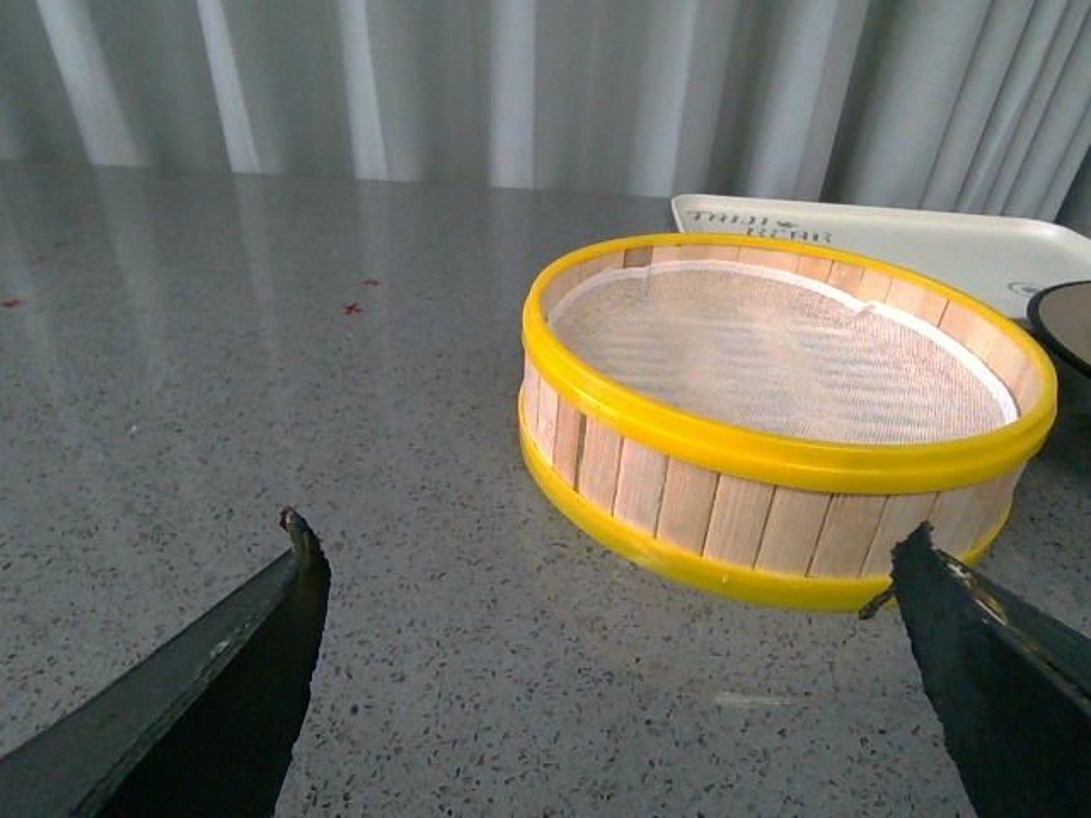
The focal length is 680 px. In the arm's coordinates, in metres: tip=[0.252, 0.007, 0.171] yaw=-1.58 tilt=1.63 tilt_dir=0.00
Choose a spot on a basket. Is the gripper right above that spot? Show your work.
Basket: pixel (737, 510)
Where the gripper would land: below the image
Offset right in the image: about 0.055 m
Offset up in the image: about 0.106 m
Image right, in the arm's axes = (cos(yaw), sin(yaw)) = (cos(-1.58), sin(-1.58)) = (-0.009, -1.000)
Image up, in the arm's axes = (-sin(yaw), cos(yaw)) = (1.000, -0.009)
Move = offset right * image right + offset up * image up = 0.055 * (-0.009, -1.000) + 0.106 * (1.000, -0.009) = (0.106, -0.056) m
Goal = tip + move = (0.252, 0.007) + (0.106, -0.056) = (0.358, -0.049) m
Length of the move = sqrt(0.106^2 + (-0.056)^2) = 0.120 m
Lined up (within 0.02 m)? 0.120 >= 0.02, so no
